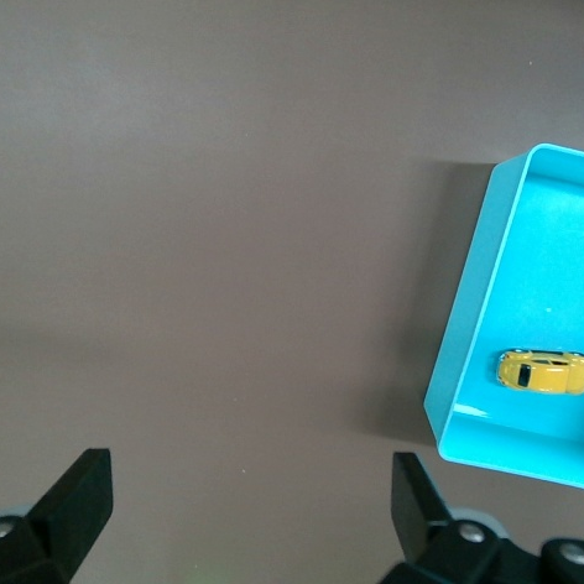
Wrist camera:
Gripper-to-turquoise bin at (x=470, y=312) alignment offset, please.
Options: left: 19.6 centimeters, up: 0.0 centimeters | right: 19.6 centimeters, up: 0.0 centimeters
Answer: right: 19.6 centimeters, up: 0.0 centimeters
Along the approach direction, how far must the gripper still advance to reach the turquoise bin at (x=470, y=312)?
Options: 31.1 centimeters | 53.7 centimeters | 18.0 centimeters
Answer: 31.1 centimeters
